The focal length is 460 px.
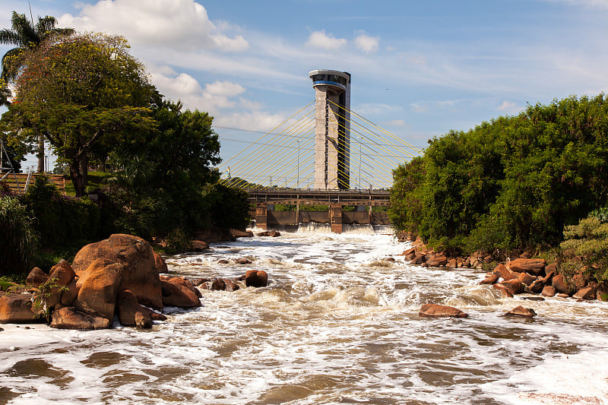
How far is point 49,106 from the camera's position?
27734 millimetres

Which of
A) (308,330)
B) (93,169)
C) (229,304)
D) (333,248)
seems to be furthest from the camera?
(93,169)

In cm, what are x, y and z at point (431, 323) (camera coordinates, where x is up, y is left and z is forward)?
(-339, -357, 1289)

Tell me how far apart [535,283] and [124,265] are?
14623 millimetres

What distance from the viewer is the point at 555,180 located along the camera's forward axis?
20875 mm

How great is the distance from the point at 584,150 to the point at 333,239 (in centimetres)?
3223

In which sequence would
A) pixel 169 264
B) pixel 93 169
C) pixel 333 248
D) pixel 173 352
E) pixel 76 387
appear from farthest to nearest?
pixel 93 169, pixel 333 248, pixel 169 264, pixel 173 352, pixel 76 387

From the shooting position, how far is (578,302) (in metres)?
15.9

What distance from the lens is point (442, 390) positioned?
309 inches

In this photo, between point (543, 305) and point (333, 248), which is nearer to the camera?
point (543, 305)

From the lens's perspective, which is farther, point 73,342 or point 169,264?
point 169,264

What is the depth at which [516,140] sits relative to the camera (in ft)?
75.5

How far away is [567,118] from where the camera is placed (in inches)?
850

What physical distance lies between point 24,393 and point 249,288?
1048cm

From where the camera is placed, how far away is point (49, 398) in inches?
277

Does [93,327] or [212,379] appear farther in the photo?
[93,327]

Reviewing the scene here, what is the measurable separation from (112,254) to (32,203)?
9.05 meters

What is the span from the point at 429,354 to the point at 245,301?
7.16 m

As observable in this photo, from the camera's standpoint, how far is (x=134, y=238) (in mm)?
14008

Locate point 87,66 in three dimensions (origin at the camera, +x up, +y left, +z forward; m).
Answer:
(8.93, 14.19, 30.17)

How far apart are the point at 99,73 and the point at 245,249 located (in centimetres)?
1555

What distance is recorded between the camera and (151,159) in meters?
30.5

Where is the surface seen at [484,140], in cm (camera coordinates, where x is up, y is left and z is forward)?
(367, -1076, 2739)
